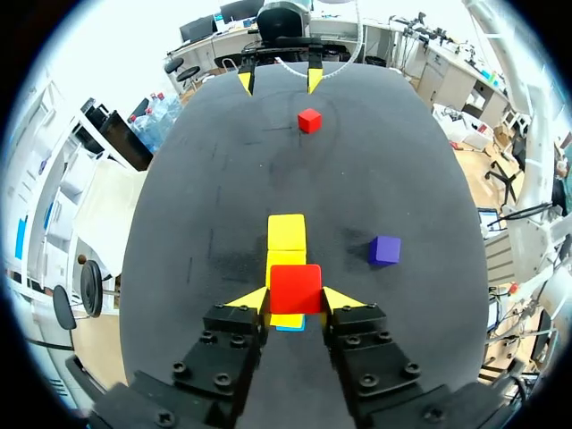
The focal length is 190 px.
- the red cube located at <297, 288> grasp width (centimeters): 3.1
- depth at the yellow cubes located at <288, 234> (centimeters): 15.3
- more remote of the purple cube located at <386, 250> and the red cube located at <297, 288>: purple cube
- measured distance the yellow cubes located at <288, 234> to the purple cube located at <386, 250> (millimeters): 122
